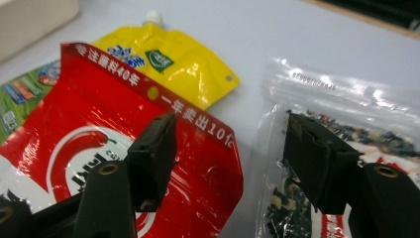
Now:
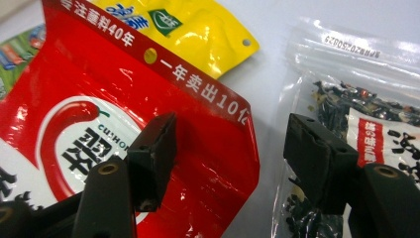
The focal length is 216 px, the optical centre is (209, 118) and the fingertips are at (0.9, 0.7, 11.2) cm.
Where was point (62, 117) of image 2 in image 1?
[73, 145]
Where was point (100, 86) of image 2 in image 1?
[108, 118]
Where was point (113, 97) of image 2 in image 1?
[120, 127]
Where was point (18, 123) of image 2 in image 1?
[30, 151]
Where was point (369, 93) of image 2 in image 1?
[329, 119]
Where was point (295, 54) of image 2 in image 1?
[269, 87]
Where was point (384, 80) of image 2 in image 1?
[340, 108]
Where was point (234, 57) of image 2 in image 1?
[219, 90]
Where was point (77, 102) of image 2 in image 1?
[87, 132]
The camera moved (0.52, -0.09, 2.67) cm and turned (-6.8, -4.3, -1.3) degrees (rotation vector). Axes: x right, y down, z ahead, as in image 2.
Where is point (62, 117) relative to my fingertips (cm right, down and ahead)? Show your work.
Same point in image 1: (73, 145)
Lens distortion: small
Without the rotation = (73, 145) rotated by (6.8, 4.3, 1.3) degrees = (95, 116)
Shift in x = 95 - 62 = 33 px
Pixels from centre = 95 - 209 = -114 px
Depth = (focal length * move right - pixels from centre * move ahead) / shift = (216 * 0.52 - (-114) * 2.67) / 33 = (112.32 - (-304.38)) / 33 = 416.7 / 33 = 12.6 cm
Right of the camera = (x - centre x) * depth / focal length = (62 - 209) * 12.6 / 216 = -8.6 cm
Down from the camera = (y - centre y) * depth / focal length = (117 - 118) * 12.6 / 216 = -0.1 cm
Offset = (right, down, depth) - fingertips = (-8.6, -0.1, 12.6) - (0.9, 0.7, 11.2) = (-9.5, -0.8, 1.4) cm
Between the fingers? no
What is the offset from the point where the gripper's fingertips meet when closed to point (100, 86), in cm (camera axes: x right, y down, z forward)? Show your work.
Same point in image 1: (108, 118)
Lens distortion: small
Without the rotation = (108, 118) rotated by (6.8, 4.3, 1.3) degrees = (127, 91)
Shift in x = 127 - 100 = 27 px
Pixels from centre = 127 - 209 = -82 px
Depth = (focal length * move right - pixels from centre * move ahead) / shift = (216 * 0.52 - (-82) * 2.67) / 27 = (112.32 - (-218.94)) / 27 = 331.26 / 27 = 12.3 cm
Right of the camera = (x - centre x) * depth / focal length = (100 - 209) * 12.3 / 216 = -6.2 cm
Down from the camera = (y - centre y) * depth / focal length = (86 - 118) * 12.3 / 216 = -1.8 cm
Offset = (right, down, depth) - fingertips = (-6.2, -1.8, 12.3) - (0.9, 0.7, 11.2) = (-7.1, -2.5, 1.1) cm
Between the fingers? no
